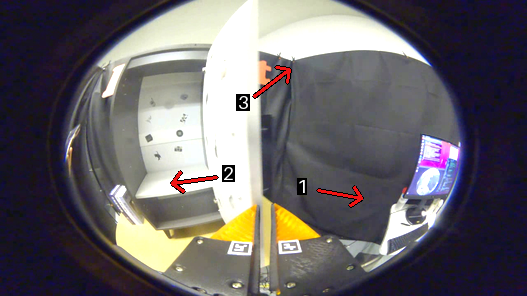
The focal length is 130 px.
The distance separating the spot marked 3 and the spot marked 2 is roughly 139.9 centimeters.
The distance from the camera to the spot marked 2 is 45.5 centimeters.
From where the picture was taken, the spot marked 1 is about 73.2 centimeters away.
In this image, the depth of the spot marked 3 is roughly 106.2 centimeters.
